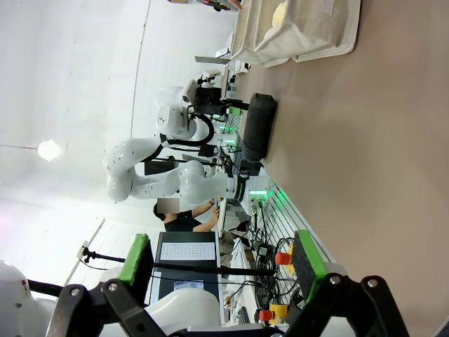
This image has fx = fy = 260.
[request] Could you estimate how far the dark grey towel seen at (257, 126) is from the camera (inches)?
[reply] 28.8in
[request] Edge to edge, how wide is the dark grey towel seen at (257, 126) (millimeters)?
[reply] 80mm
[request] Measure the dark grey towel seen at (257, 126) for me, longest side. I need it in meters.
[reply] 0.215m
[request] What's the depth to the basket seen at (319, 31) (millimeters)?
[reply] 345mm
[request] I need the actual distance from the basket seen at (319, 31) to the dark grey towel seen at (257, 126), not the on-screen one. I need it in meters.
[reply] 0.401m
